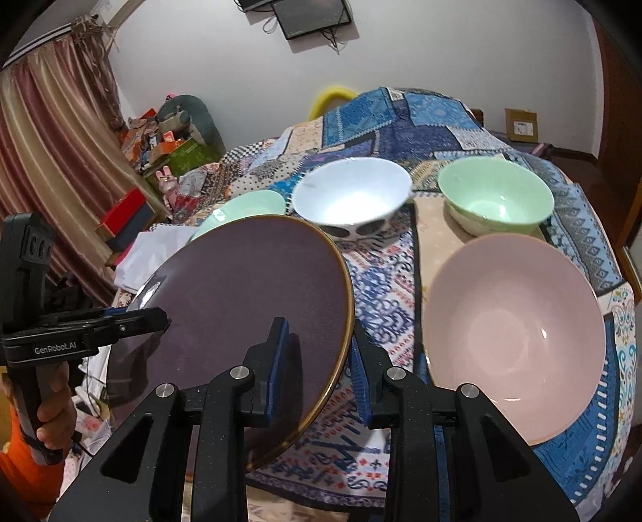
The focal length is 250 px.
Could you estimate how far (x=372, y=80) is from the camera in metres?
1.16

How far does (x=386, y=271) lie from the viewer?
229 mm

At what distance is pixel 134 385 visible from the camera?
0.12m

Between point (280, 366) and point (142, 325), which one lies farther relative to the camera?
point (142, 325)

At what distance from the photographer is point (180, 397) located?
65 millimetres

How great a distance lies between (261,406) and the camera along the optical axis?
6.5 centimetres

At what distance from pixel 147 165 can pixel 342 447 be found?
1896mm

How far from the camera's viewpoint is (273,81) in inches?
49.51

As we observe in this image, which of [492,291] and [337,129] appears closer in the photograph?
[492,291]

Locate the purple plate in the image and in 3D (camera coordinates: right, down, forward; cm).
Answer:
(240, 313), at (-4.6, 2.9, 14.8)

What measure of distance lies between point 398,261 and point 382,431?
0.506 feet

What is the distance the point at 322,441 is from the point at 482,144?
58.7 cm

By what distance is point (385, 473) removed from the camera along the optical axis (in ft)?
0.38

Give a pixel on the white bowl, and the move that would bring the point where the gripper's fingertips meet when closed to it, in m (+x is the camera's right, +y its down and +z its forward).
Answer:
(353, 192), offset (0.054, -0.139, 0.200)

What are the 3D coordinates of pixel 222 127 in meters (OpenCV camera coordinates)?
(-0.686, -1.048, 1.557)

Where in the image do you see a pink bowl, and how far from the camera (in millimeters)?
(517, 333), 149 millimeters

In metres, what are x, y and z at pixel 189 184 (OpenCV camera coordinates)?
(-0.563, -0.374, 0.975)

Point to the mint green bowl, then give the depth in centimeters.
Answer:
(493, 192), 25.1 centimeters

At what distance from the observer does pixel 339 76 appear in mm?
1176

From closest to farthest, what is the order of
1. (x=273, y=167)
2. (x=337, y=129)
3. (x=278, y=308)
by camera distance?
(x=278, y=308) → (x=273, y=167) → (x=337, y=129)

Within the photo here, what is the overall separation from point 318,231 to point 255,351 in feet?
0.29
